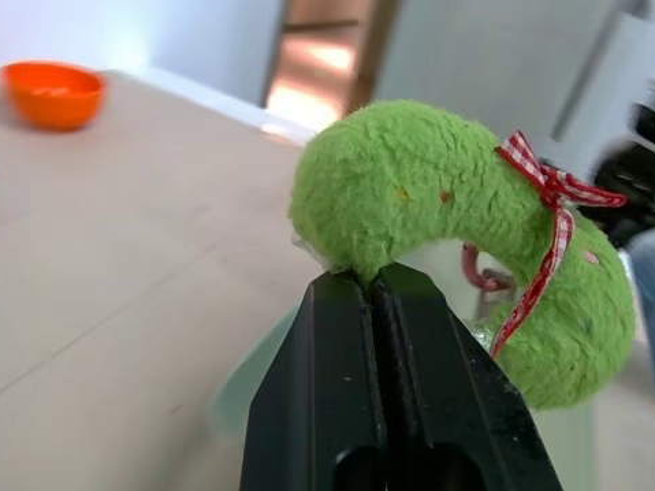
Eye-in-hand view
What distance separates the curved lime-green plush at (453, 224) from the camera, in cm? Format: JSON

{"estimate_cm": 10.5}

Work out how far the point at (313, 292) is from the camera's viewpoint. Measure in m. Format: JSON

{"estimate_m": 0.082}

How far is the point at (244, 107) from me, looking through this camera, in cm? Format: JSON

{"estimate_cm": 81.3}

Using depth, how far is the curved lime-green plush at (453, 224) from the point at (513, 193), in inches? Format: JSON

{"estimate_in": 0.5}

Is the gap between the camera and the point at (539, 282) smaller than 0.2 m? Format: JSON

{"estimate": true}

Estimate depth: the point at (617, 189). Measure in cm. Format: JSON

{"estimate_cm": 29.7}

